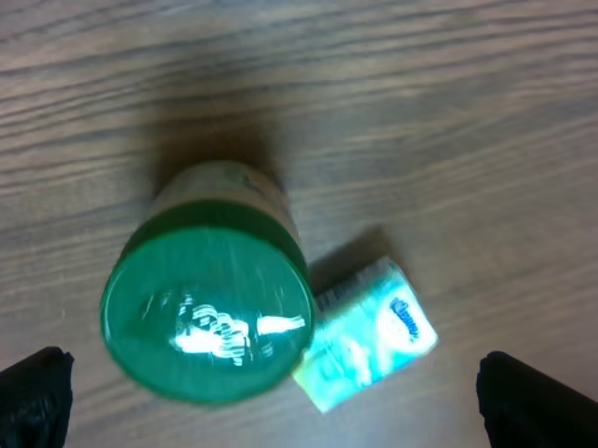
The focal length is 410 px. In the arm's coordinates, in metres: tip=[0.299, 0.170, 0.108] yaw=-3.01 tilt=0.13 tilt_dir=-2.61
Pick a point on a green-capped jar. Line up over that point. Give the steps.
Green-capped jar: pixel (206, 307)
Where the gripper would land: (272, 302)
Gap right in the image ≈ -0.019 m
Gap up in the image ≈ 0.000 m
Image right, in the arm's axes = (cos(yaw), sin(yaw)) = (cos(-3.01), sin(-3.01)) = (-0.991, -0.131)
Image up, in the arm's axes = (-sin(yaw), cos(yaw)) = (0.131, -0.991)
Move = gap right × image right + gap up × image up = -0.019 × (-0.991, -0.131) + 0.000 × (0.131, -0.991) = (0.019, 0.002) m
New position = tip + move = (0.299, 0.170) + (0.019, 0.002) = (0.318, 0.172) m
Length of the move = √(0.019² + 0.002²) = 0.019 m
Lined up before the move (within 0.02 m)? 0.019 < 0.02, so yes
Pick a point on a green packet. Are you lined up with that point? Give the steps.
Green packet: pixel (376, 335)
Where the gripper would land: (272, 302)
Gap right in the image ≈ 0.056 m
Gap up in the image ≈ -0.058 m
Image right, in the arm's axes = (cos(yaw), sin(yaw)) = (cos(-3.01), sin(-3.01)) = (-0.991, -0.131)
Image up, in the arm's axes = (-sin(yaw), cos(yaw)) = (0.131, -0.991)
Move = gap right × image right + gap up × image up = 0.056 × (-0.991, -0.131) + (-0.058) × (0.131, -0.991) = (-0.063, 0.050) m
New position = tip + move = (0.299, 0.170) + (-0.063, 0.050) = (0.236, 0.220) m
Length of the move = √((-0.063)² + 0.050²) = 0.080 m
Lined up (within 0.02 m)? 0.080 ≥ 0.02, so no
